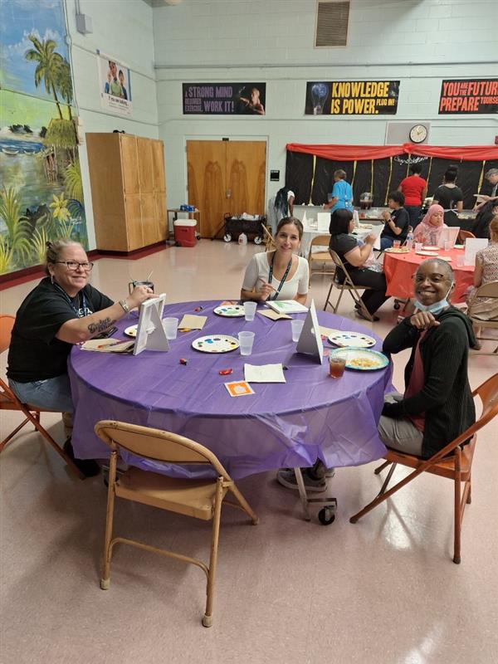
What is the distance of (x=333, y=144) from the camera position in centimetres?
938

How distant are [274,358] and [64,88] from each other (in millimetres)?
7062

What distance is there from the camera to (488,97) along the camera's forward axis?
845cm

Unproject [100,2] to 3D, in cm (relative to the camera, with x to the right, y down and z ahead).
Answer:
(-265, -588, 755)

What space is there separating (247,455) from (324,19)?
10013mm

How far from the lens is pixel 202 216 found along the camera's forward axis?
35.1 ft

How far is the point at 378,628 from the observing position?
1.62 metres

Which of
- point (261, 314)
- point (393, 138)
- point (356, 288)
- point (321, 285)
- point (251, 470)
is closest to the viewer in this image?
point (251, 470)

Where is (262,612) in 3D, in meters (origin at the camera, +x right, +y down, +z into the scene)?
(0.05, 1.11, 1.67)

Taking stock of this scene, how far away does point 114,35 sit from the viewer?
26.6 ft

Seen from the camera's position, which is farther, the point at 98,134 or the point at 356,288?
the point at 98,134

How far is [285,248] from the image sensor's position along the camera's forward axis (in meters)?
2.94

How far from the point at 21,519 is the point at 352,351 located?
6.04ft

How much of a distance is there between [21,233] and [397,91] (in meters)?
7.78

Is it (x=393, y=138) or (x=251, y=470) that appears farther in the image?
(x=393, y=138)

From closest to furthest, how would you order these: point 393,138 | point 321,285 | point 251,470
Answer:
point 251,470 → point 321,285 → point 393,138

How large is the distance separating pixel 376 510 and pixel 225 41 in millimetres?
10182

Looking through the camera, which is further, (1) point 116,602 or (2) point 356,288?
(2) point 356,288

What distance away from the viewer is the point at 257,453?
5.32 ft

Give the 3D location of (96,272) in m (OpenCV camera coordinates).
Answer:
(-2.55, -1.00, 7.11)

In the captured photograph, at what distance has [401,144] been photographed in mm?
9086

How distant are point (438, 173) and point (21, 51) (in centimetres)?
790

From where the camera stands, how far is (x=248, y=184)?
1023 centimetres
